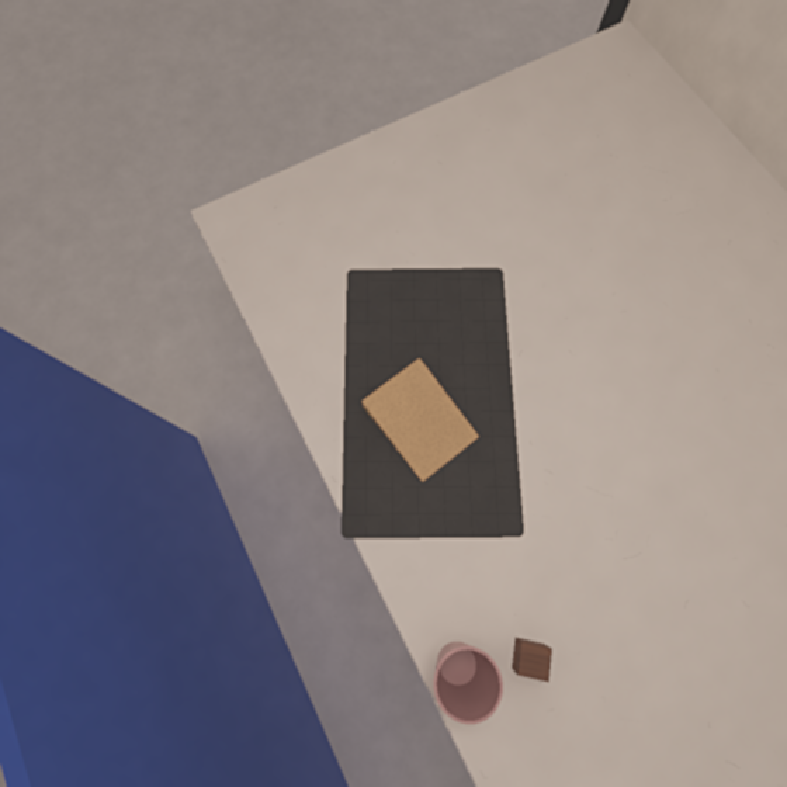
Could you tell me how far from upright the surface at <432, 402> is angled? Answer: 77 degrees
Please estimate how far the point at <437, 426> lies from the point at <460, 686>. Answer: 31 cm
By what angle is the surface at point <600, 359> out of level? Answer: 0 degrees
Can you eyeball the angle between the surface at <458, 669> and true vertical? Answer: 90 degrees
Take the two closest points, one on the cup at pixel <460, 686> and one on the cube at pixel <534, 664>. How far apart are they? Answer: 4 cm
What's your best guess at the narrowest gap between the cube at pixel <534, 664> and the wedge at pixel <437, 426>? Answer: 22 cm
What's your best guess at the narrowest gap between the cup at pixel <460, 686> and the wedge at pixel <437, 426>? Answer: 19 cm
